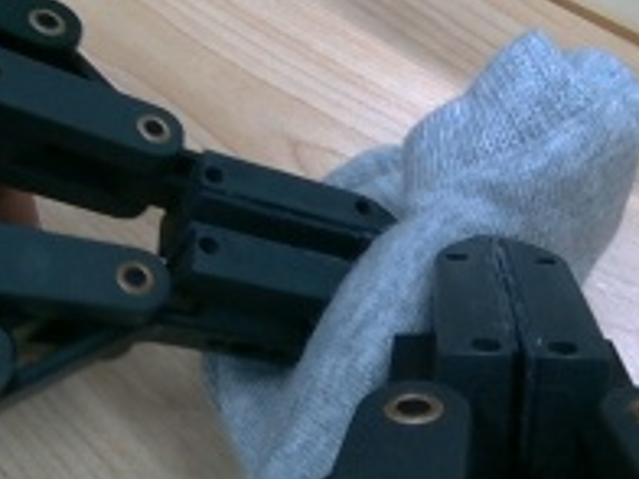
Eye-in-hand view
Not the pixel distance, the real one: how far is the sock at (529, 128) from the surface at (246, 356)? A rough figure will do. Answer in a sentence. Between the sock at (529, 128) and the surface at (246, 356), the distance is 5 centimetres.
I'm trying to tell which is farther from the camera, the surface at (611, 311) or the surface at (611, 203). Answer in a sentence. Of the two, the surface at (611, 311) and the surface at (611, 203), the farther is the surface at (611, 311).
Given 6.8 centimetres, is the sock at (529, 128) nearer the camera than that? no
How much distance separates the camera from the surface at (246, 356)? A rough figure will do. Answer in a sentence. In this image, the depth of the surface at (246, 356) is roughly 11 centimetres.
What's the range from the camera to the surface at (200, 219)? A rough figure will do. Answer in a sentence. The surface at (200, 219) is at a depth of 12 centimetres.
